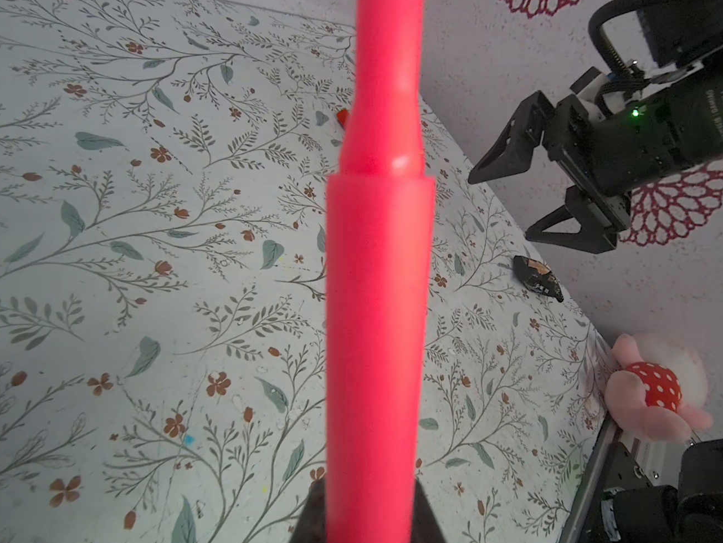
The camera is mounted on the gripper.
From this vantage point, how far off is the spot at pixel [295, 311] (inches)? 12.8
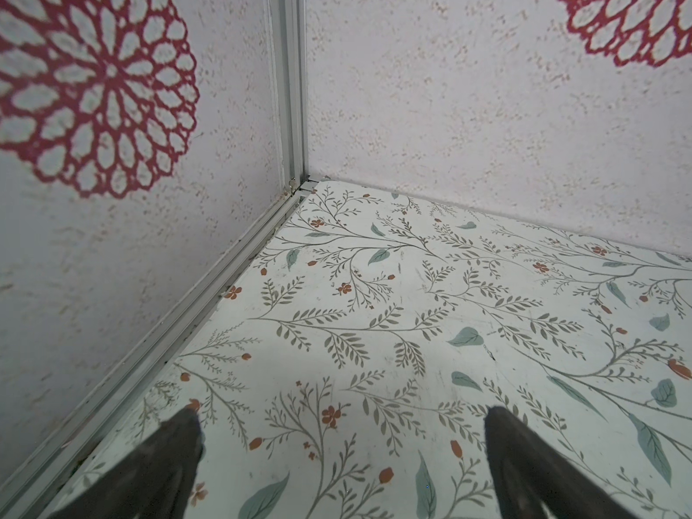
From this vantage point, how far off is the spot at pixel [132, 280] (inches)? 10.6
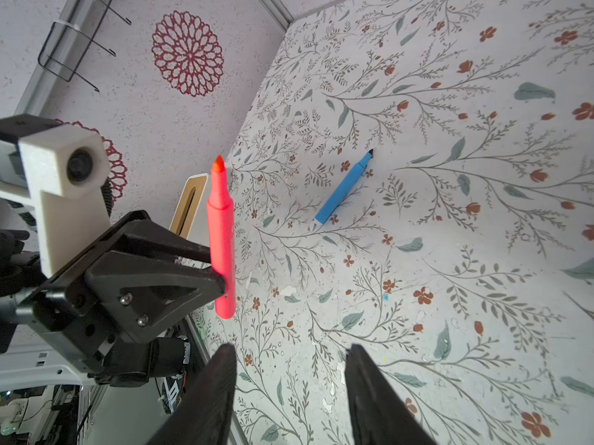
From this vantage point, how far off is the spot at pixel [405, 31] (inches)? 14.7
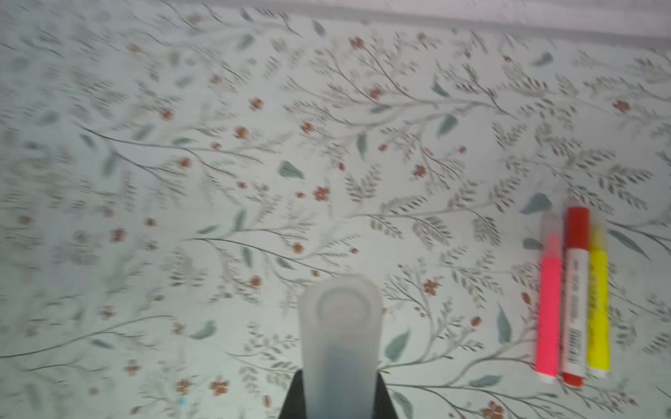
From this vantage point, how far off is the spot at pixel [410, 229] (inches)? 11.7
